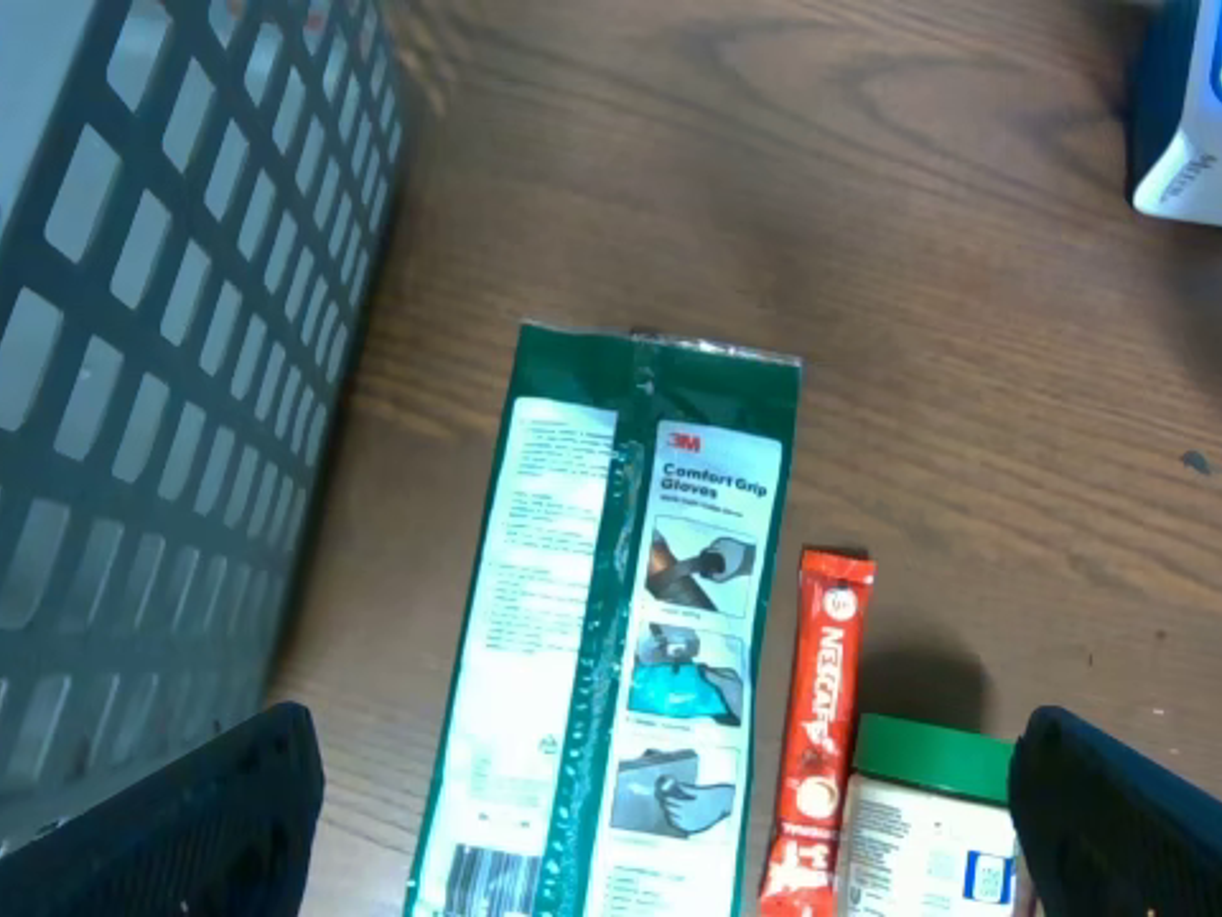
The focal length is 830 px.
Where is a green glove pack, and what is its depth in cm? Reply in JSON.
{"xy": [589, 793], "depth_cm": 34.3}
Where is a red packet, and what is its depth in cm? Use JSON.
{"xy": [838, 576], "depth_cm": 37.9}
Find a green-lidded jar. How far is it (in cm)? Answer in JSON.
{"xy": [927, 831], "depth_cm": 30.1}
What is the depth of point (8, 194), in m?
0.140
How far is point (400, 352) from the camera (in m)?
0.403
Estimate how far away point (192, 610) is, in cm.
25.0
